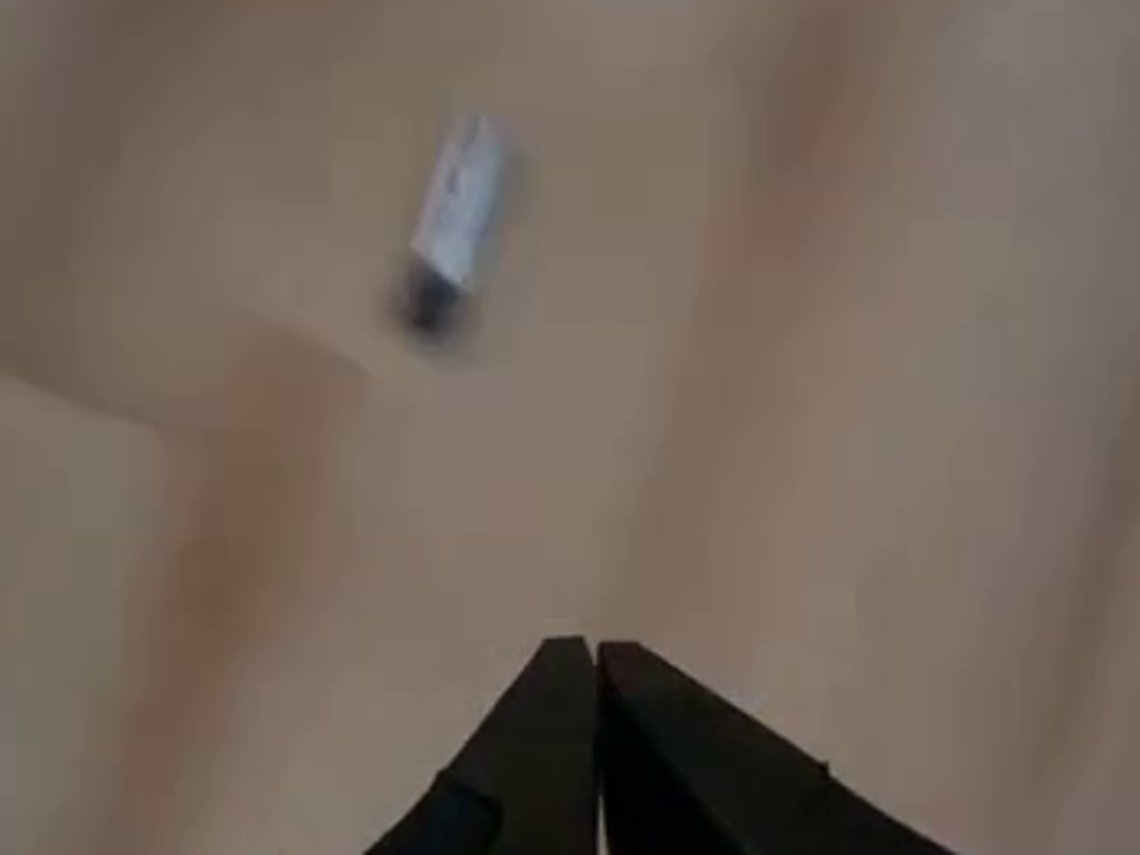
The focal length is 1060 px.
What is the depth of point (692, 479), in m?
0.23
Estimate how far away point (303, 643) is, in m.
0.20
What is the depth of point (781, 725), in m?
0.24
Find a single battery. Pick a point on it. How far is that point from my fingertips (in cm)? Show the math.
Where the fingertips would meet: at (593, 689), depth: about 11.0 cm
Single battery: at (463, 221), depth: about 20.7 cm
Ahead = object depth - fingertip depth = 20.7 - 11.0 = 9.7 cm
Right of the fingertips: about -1.6 cm
Down from the fingertips: about -7.4 cm
Distance = sqrt(ahead^2 + right^2 + down^2) = sqrt(9.7^2 + (-1.6)^2 + (-7.4)^2) = 12.3 cm
